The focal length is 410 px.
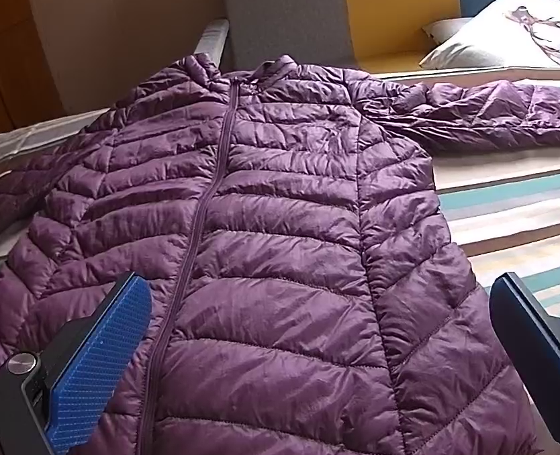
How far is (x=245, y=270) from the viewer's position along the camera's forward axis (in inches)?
12.33

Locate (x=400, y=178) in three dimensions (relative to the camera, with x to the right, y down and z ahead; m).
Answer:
(0.114, -0.046, 0.382)

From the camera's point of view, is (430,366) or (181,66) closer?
(430,366)

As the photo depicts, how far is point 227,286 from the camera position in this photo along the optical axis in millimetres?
301

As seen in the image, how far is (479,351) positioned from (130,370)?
220 mm

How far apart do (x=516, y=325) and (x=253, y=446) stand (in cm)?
16.9

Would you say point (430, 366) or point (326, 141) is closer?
point (430, 366)

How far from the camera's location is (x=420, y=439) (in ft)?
0.648

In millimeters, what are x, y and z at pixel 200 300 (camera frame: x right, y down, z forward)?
(-57, 53, 293)

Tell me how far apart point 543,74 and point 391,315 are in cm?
57.1

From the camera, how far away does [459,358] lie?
22.6cm

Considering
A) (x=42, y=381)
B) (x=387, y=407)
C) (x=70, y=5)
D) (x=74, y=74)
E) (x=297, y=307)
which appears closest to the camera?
(x=42, y=381)

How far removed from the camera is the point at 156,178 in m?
0.441

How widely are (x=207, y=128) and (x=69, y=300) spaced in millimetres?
263

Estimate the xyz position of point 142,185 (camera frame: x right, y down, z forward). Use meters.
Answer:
(-0.149, -0.042, 0.432)

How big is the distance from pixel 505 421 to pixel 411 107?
386 mm

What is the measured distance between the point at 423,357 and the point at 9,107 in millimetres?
1737

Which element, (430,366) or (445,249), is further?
(445,249)

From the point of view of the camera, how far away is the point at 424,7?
1.122 metres

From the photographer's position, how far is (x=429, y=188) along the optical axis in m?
0.375

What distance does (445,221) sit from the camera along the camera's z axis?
1.093 ft

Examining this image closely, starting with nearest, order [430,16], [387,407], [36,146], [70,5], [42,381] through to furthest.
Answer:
[42,381] → [387,407] → [36,146] → [430,16] → [70,5]

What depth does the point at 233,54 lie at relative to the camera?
122.4 centimetres
